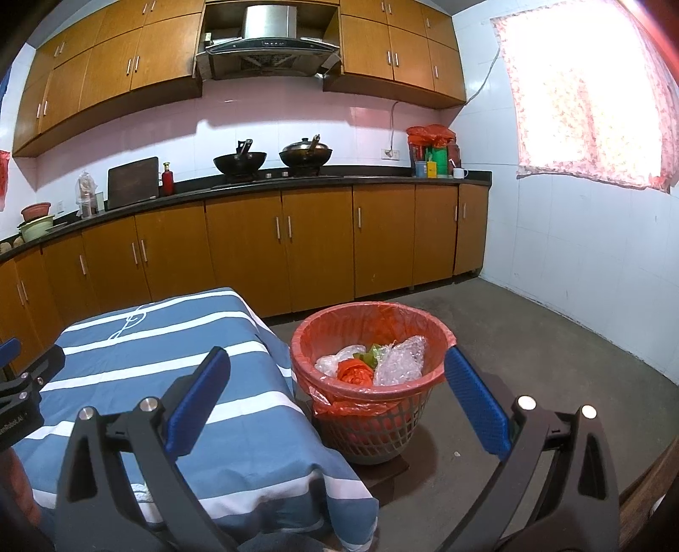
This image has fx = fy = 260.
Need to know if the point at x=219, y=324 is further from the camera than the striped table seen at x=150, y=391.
yes

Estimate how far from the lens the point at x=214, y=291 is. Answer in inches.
Its depth is about 25.2 inches.

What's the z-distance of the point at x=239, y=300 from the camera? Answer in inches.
Estimated at 24.0 inches.

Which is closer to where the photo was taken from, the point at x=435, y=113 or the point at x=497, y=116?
Pretty sure it's the point at x=497, y=116.

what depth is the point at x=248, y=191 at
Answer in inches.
About 45.2 inches.

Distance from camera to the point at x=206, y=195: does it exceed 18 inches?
yes

